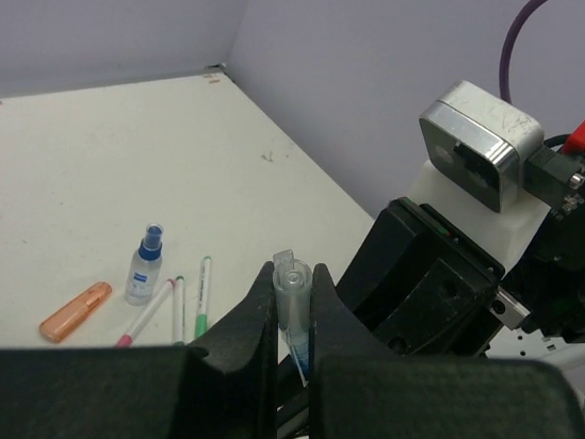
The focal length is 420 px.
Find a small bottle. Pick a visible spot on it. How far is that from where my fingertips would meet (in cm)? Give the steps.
Where the fingertips would meet: pixel (294, 292), depth: about 14.8 cm
Small bottle: pixel (146, 262), depth: about 44.7 cm
Ahead = object depth - fingertip depth = 44.7 - 14.8 = 29.9 cm
Right of the fingertips: about -17.7 cm
Down from the fingertips: about 1.8 cm
Distance = sqrt(ahead^2 + right^2 + down^2) = sqrt(29.9^2 + (-17.7)^2 + 1.8^2) = 34.8 cm
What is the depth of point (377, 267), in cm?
18.7
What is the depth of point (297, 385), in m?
0.181
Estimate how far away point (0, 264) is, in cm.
46.2
